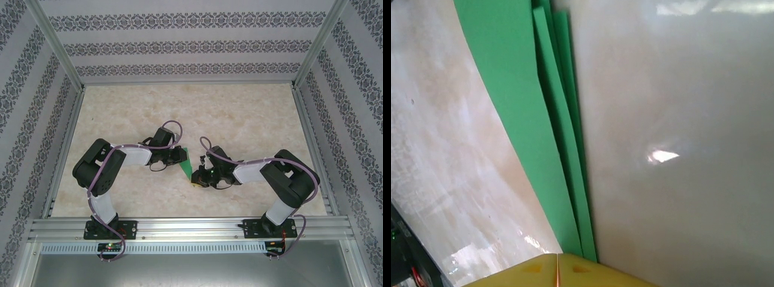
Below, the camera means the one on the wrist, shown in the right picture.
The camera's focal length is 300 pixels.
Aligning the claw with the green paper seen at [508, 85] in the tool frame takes one centimetre to the left and five centimetres up.
